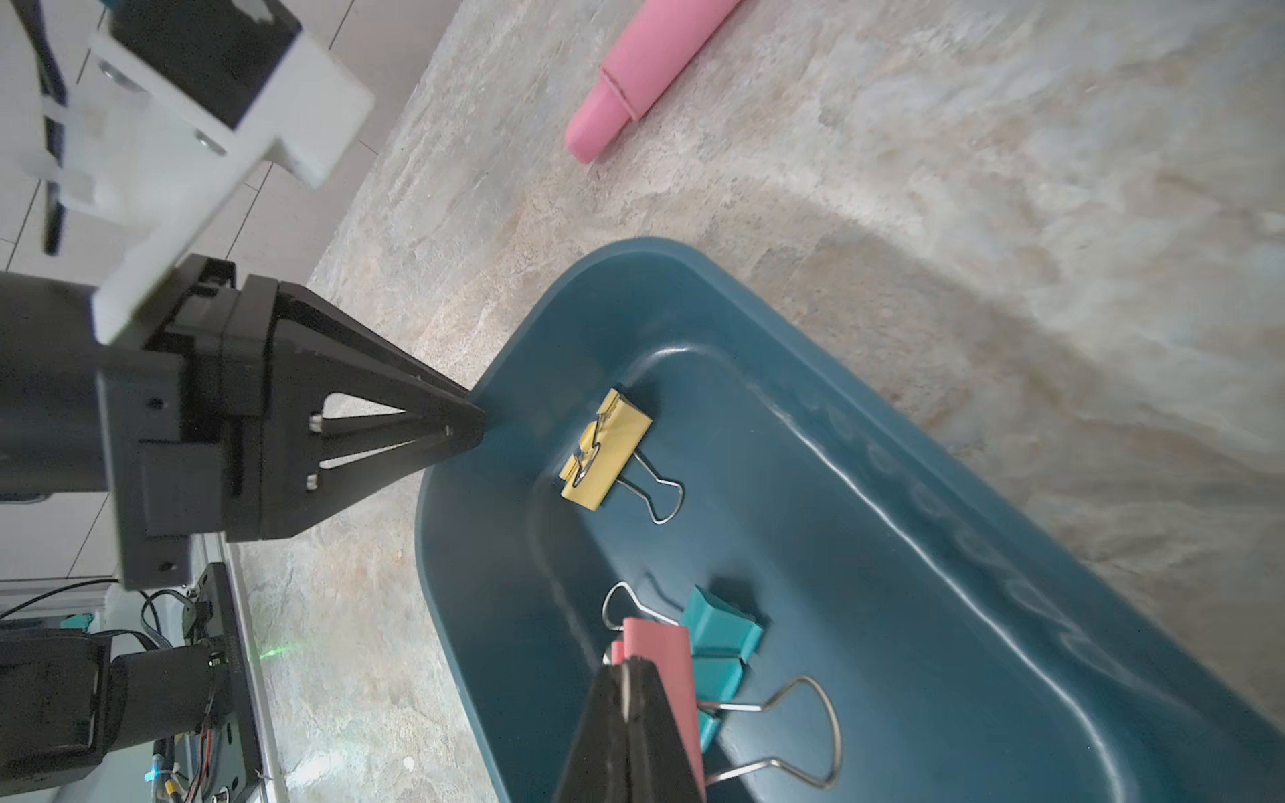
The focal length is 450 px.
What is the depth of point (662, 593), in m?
0.198
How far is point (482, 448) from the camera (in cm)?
20.9
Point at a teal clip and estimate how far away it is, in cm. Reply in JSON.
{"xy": [725, 631], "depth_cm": 17.0}
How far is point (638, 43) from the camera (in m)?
0.231
